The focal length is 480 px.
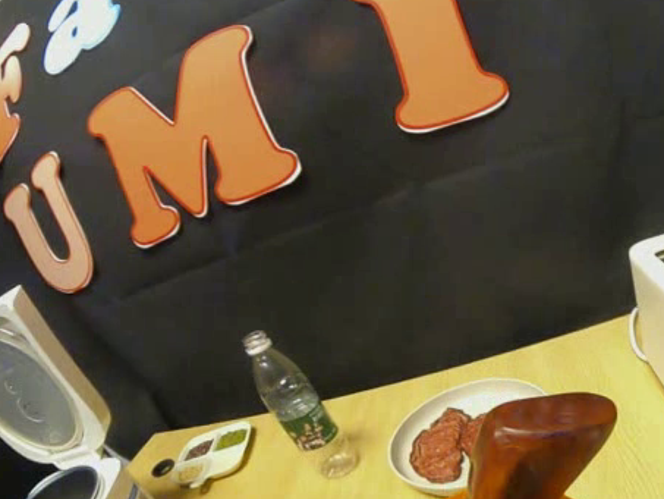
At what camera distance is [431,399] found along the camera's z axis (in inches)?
22.64

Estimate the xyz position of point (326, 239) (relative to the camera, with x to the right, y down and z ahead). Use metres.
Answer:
(-0.010, -0.017, 0.733)

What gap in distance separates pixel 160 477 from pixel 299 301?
47.0 centimetres

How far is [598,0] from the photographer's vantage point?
1.697 ft

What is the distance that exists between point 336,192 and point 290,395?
338 mm

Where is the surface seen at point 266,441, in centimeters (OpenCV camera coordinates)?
(-13.1, 34.8, 72.7)

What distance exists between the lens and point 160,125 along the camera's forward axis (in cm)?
74.8

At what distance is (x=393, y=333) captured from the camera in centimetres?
75.1

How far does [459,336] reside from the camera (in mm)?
721

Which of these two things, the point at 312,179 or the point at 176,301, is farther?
the point at 176,301

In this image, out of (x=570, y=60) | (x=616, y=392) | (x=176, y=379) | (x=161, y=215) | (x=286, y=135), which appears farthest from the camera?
(x=176, y=379)

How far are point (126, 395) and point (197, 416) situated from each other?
192mm

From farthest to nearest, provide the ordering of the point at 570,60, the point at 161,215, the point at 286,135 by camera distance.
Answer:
the point at 161,215, the point at 286,135, the point at 570,60

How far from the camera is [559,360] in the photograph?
0.570 meters

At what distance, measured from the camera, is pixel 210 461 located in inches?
27.75

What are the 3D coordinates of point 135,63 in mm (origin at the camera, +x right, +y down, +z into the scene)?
(-382, -363, 733)

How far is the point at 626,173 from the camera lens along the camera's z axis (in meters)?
0.577

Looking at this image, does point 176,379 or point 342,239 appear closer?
point 342,239

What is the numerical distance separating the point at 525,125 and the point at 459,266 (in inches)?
10.11

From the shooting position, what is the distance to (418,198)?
2.219 ft

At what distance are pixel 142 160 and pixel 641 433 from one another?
85.4 centimetres

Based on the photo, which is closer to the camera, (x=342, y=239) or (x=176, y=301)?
(x=342, y=239)

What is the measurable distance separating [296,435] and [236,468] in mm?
223
